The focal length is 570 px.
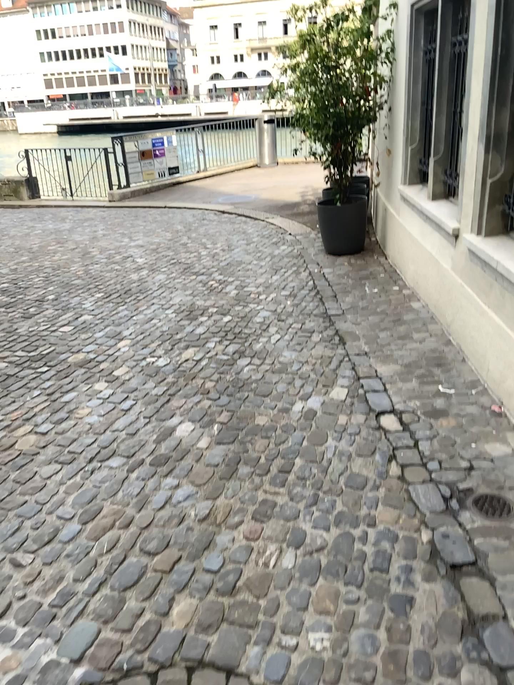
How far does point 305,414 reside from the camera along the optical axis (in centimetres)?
288

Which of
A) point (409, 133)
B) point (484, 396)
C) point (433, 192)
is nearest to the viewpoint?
point (484, 396)

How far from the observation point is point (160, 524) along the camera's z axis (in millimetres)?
2162

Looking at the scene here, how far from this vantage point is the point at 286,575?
1.89 metres

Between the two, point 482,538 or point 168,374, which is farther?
point 168,374

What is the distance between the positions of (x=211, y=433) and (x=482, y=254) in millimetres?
1728

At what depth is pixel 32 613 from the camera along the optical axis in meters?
1.80

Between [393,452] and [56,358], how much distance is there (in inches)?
88.2

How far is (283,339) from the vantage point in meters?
3.79

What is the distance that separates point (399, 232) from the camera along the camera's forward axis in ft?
16.0

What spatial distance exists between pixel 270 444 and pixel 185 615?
3.27 ft

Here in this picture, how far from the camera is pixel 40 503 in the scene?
231 centimetres

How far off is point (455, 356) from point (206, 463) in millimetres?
1733

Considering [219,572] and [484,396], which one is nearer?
[219,572]

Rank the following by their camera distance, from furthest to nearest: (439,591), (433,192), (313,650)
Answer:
(433,192) → (439,591) → (313,650)

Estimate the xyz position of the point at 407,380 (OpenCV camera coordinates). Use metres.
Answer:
(0.84, 0.25, 3.17)

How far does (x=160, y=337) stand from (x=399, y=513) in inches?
87.7

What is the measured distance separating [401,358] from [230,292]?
1814 mm

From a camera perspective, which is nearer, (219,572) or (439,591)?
(439,591)

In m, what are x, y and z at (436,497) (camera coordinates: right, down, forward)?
(0.71, 0.64, 2.22)

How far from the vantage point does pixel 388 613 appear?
1.73 metres

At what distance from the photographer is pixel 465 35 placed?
3.65m

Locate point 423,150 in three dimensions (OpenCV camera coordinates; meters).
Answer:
(1.31, -1.46, 4.47)
